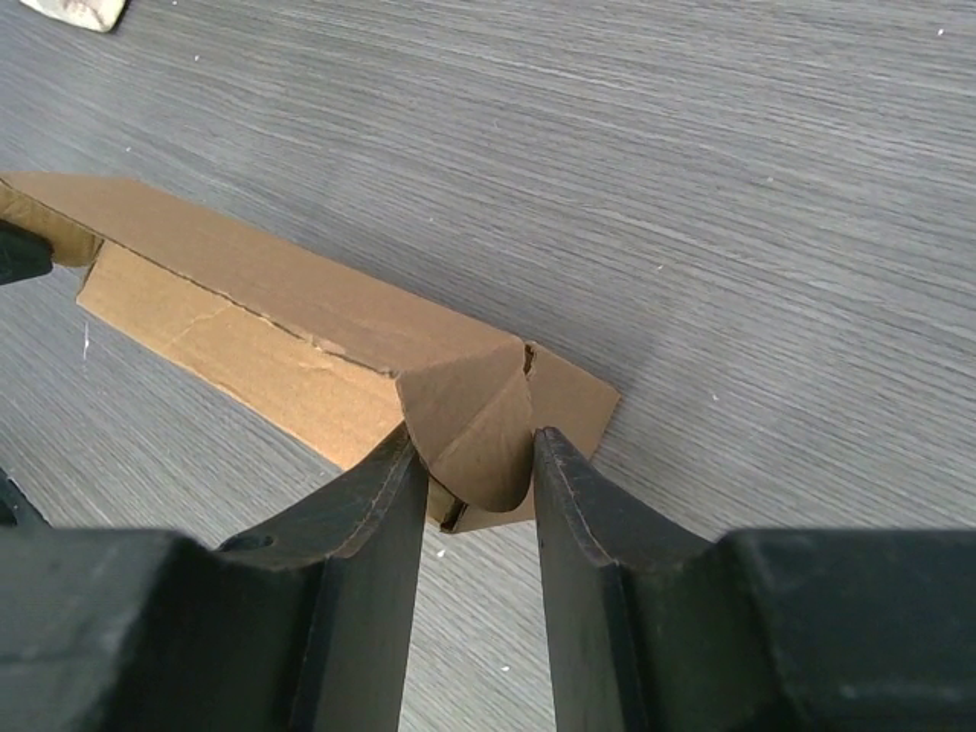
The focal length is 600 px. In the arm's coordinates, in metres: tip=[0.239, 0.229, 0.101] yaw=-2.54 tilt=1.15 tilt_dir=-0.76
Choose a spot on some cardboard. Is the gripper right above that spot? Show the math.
Cardboard: pixel (337, 354)
Where the gripper would land: (479, 437)
Error right in the picture ~ -0.016 m
Error up in the picture ~ 0.015 m
Picture right, in the arm's axes = (cos(yaw), sin(yaw)) = (cos(-2.54), sin(-2.54)) = (-0.824, -0.566)
Picture up, in the arm's axes = (-sin(yaw), cos(yaw)) = (0.566, -0.824)
Move = error right * picture right + error up * picture up = -0.016 * (-0.824, -0.566) + 0.015 * (0.566, -0.824) = (0.022, -0.003) m
Target = tip + move = (0.239, 0.229) + (0.022, -0.003) = (0.261, 0.226) m
Length of the move = sqrt(0.022**2 + (-0.003)**2) = 0.022 m
Lined up (within 0.02 m)? 0.022 >= 0.02, so no
